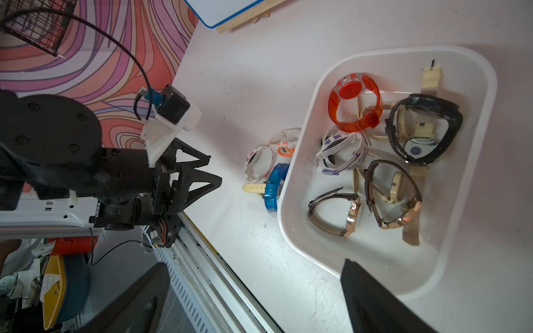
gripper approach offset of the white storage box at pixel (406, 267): 8 cm
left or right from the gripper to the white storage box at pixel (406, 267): right
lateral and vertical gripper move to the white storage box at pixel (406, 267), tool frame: right: 16 cm, down: 10 cm
